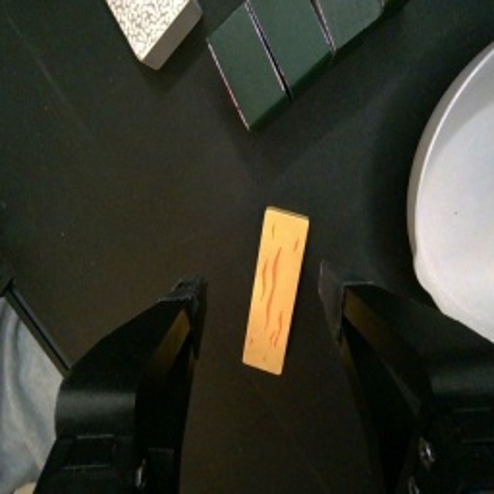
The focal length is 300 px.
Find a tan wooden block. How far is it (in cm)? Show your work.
Pixel: (284, 236)
Edges: (253, 287), (295, 294)
Span in the image = √((295 - 253)² + (294 - 287)²) = 43 px
True span ≈ 2.5 cm
Depth = focal length · true span / span in the image = 300 · 2.5 / 43 = 17.4 cm
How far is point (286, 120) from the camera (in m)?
0.17
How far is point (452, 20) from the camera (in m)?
0.16
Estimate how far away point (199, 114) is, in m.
0.18
